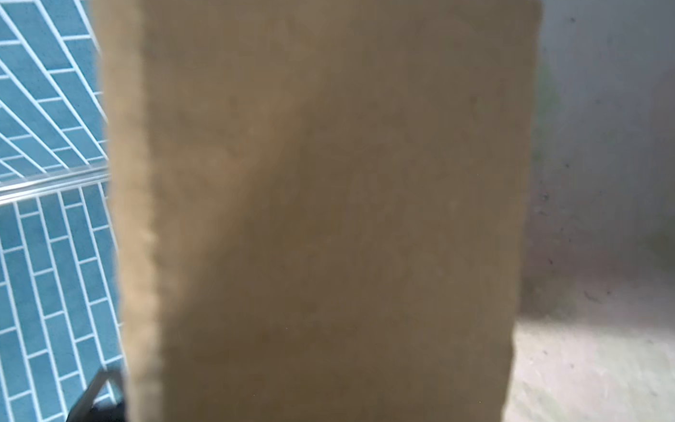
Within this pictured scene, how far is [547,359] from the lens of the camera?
13.4 centimetres

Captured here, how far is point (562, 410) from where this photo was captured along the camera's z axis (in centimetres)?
13.3

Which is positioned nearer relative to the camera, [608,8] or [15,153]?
[608,8]

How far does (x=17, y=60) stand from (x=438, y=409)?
68.0 centimetres

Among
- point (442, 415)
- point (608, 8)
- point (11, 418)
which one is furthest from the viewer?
point (11, 418)

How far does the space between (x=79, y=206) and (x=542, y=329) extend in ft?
3.10

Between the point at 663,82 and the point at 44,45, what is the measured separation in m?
0.66

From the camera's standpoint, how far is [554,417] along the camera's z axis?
0.14 meters

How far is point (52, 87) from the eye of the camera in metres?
0.55

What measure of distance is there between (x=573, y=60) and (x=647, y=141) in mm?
31

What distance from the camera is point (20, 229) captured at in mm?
724

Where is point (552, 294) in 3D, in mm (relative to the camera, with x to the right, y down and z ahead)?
(84, 31, 125)

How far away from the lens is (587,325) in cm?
11.6

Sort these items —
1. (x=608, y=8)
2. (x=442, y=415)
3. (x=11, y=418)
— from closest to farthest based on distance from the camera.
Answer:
1. (x=442, y=415)
2. (x=608, y=8)
3. (x=11, y=418)

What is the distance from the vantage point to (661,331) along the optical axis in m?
0.10

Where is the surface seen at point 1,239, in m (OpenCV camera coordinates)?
(-0.733, 0.058, 0.708)

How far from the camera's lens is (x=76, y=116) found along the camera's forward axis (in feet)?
2.05

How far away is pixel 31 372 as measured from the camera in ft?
2.15

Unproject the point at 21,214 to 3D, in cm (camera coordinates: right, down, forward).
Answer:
(-71.0, 0.9, 73.3)

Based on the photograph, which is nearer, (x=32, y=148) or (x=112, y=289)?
(x=32, y=148)

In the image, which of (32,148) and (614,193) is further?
(32,148)

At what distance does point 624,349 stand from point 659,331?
0.045 ft

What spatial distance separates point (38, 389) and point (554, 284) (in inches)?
36.59
